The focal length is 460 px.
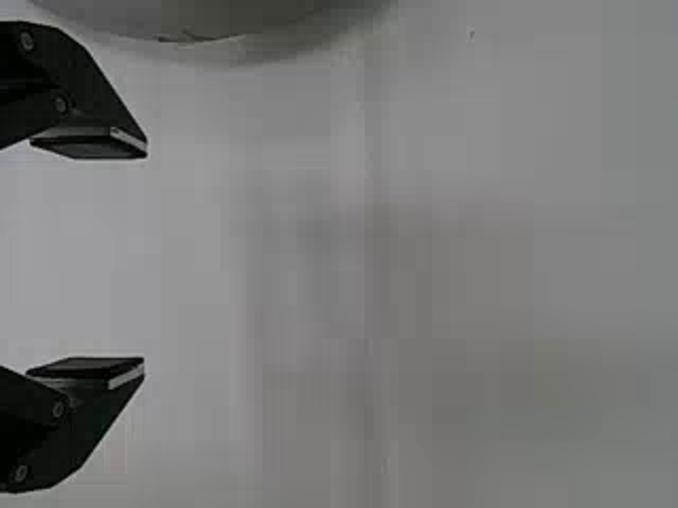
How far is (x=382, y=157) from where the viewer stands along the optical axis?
10.11 inches

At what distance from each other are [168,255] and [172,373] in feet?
0.217

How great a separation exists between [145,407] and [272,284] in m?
0.099

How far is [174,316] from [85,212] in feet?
0.251

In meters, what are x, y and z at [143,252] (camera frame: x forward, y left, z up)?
(0.255, 0.109, 0.001)

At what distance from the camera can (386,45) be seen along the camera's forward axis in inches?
10.18

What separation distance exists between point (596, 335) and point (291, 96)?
21.9 centimetres

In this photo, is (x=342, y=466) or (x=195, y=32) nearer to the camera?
(x=195, y=32)

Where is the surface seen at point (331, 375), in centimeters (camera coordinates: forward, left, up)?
(25.5, 0.4, -6.8)

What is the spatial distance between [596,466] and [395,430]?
0.118 metres

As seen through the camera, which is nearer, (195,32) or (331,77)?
(195,32)

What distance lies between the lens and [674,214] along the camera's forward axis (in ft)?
0.844

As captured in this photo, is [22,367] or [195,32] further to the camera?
[22,367]

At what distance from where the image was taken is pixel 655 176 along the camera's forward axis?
25.7 centimetres

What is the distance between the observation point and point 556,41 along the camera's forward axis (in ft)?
0.849

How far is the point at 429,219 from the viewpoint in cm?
25.6

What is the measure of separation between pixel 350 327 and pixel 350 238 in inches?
1.95

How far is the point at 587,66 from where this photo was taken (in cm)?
25.9

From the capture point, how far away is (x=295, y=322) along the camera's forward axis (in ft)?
0.836

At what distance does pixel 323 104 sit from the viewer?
0.257m

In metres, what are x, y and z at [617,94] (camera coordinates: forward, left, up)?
(0.258, -0.158, 0.091)
